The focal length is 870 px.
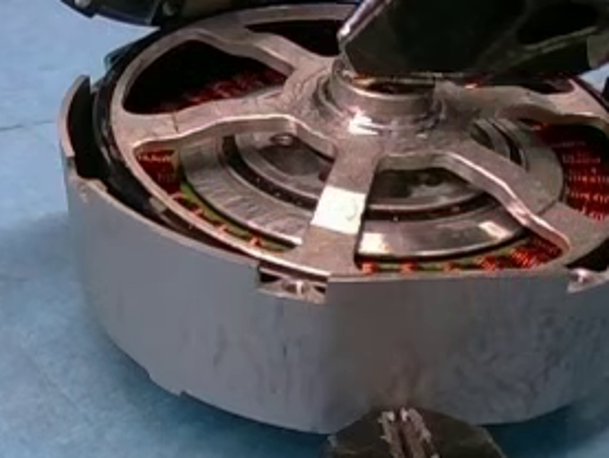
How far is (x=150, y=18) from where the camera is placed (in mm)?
145

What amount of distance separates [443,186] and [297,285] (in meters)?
0.03

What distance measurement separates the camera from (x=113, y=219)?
0.11 m

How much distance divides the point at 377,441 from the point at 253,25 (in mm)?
86

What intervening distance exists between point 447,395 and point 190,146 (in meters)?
0.05

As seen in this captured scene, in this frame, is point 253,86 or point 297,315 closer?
point 297,315

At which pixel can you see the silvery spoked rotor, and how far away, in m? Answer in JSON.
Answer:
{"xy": [350, 172], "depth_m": 0.113}

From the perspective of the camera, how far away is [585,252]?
0.340 feet

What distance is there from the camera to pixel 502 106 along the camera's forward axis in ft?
0.42

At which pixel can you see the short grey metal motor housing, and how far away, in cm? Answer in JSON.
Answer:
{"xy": [341, 342], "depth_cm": 9.8}

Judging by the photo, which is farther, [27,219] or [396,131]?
[27,219]

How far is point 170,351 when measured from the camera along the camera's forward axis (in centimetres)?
10.8

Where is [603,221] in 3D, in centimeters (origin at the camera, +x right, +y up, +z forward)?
(3.8, 0.1, 11.0)

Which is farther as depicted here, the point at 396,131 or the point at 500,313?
the point at 396,131

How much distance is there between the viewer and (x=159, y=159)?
0.12 metres

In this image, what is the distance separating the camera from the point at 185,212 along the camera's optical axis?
108 millimetres

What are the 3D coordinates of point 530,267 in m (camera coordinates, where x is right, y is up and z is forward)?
(0.027, -0.005, 0.103)

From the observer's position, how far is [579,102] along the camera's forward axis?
13.1 cm

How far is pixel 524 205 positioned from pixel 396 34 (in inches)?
1.09
